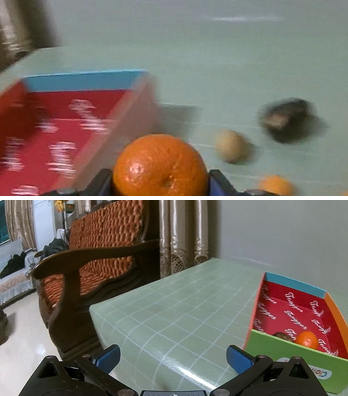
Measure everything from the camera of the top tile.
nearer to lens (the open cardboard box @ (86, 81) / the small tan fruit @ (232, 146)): small tan fruit
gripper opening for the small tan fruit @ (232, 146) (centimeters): 3
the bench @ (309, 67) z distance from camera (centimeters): 39
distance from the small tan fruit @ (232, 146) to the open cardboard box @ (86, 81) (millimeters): 176
